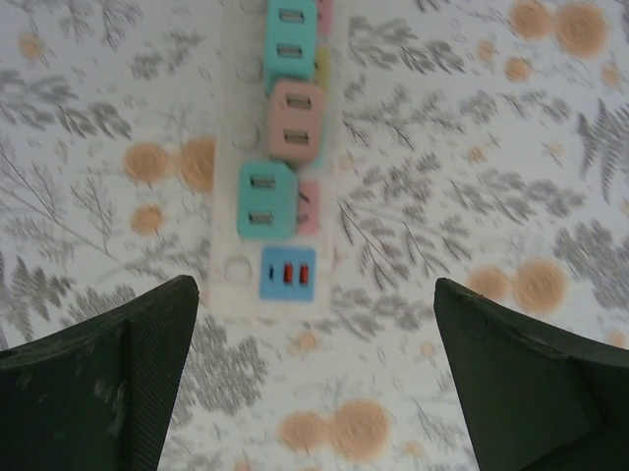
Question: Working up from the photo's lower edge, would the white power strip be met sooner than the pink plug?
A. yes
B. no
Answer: A

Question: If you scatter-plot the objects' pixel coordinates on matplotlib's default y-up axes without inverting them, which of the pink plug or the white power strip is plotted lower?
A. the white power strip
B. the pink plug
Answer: B

